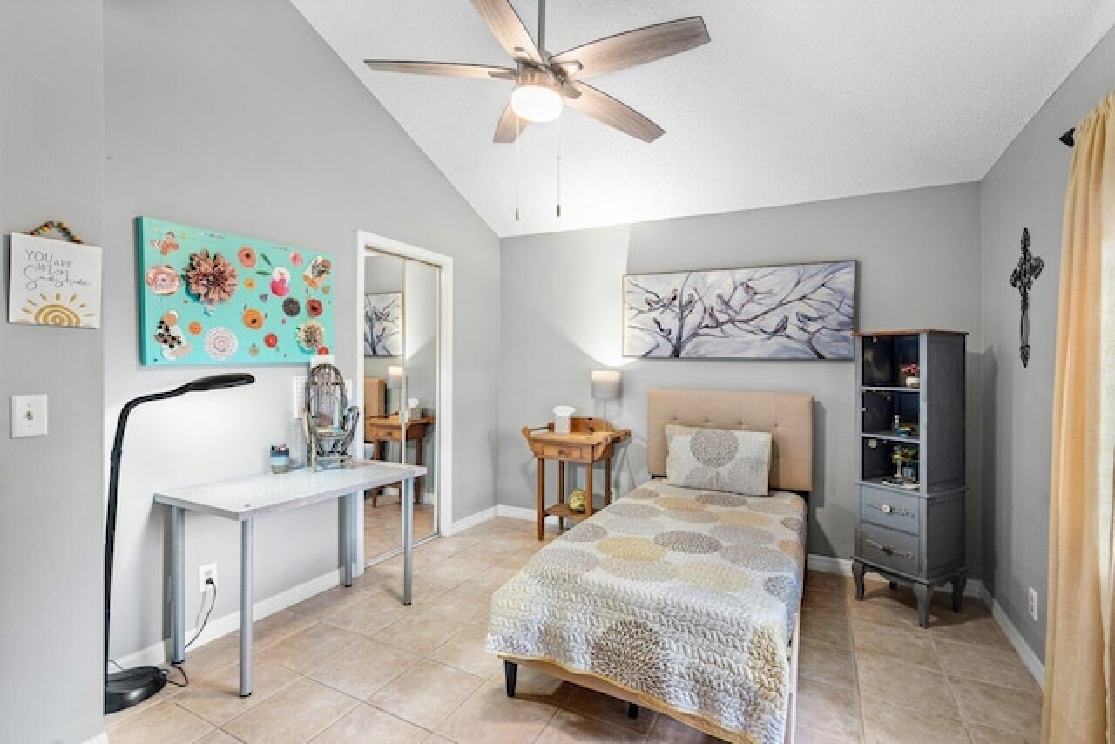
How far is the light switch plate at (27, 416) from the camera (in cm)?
162.8
